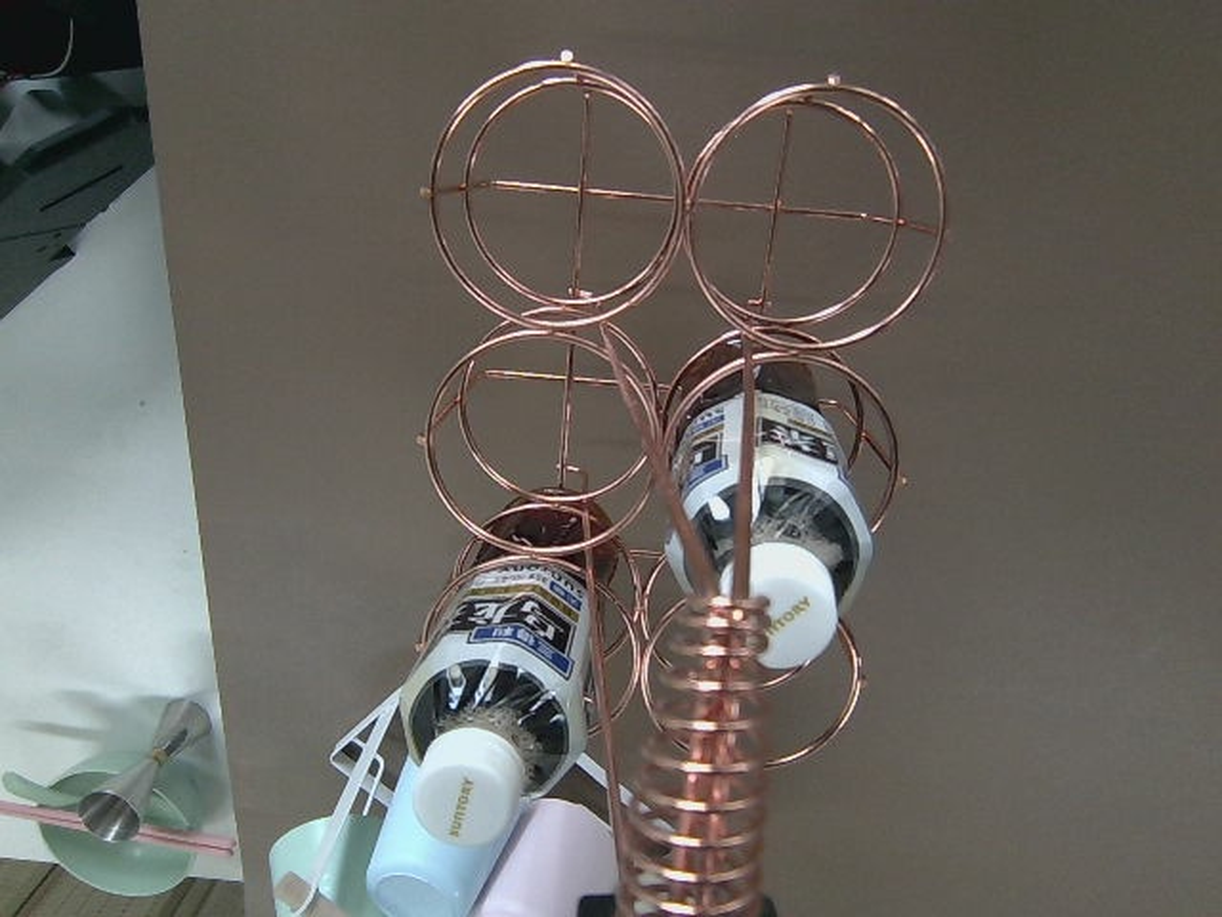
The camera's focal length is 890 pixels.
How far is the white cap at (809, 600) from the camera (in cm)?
26.0
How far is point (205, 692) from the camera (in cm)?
76.3
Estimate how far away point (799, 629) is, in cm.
25.6
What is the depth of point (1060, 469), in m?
0.531
